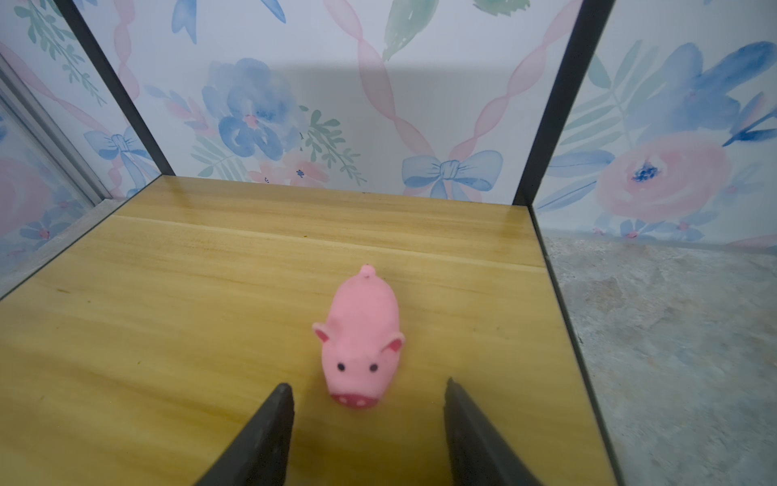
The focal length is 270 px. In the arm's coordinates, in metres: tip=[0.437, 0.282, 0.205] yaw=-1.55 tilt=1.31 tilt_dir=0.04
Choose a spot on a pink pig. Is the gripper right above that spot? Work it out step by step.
Pink pig: at (362, 339)
Where the gripper would land: (364, 398)
Gap right in the image ≈ 0.000 m
Gap up in the image ≈ 0.013 m
Image right, in the arm's axes = (cos(yaw), sin(yaw)) = (cos(-1.55), sin(-1.55)) = (0.021, -1.000)
Image up, in the arm's axes = (-sin(yaw), cos(yaw)) = (1.000, 0.021)
Move = gap right × image right + gap up × image up = 0.000 × (0.021, -1.000) + 0.013 × (1.000, 0.021) = (0.013, 0.000) m
New position = tip + move = (0.437, 0.282) + (0.013, 0.000) = (0.450, 0.282) m
Distance to move = √(0.013² + 0.000²) = 0.013 m
Lined up (within 0.02 m)? 0.013 < 0.02, so yes
